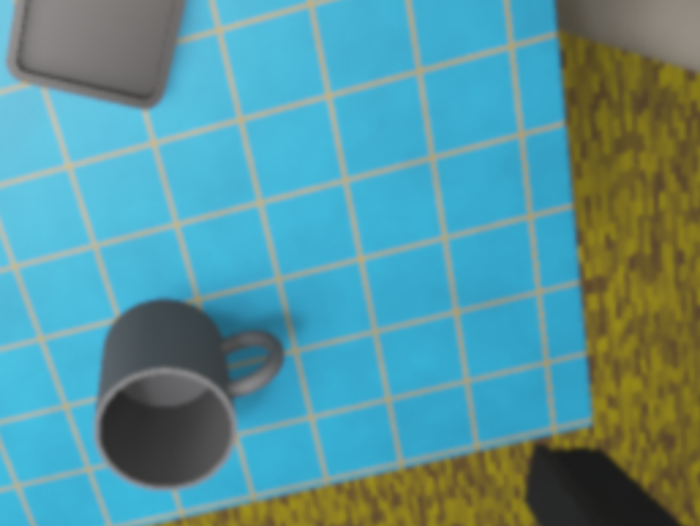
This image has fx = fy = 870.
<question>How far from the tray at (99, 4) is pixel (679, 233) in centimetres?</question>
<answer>130.6 cm.</answer>
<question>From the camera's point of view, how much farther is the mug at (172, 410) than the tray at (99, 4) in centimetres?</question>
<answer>9.7 cm.</answer>
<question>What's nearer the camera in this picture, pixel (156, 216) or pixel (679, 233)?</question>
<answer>Pixel (156, 216).</answer>
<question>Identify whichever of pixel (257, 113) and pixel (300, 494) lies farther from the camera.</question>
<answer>Pixel (300, 494).</answer>
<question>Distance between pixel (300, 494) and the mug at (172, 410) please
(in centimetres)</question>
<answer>113.6 cm.</answer>
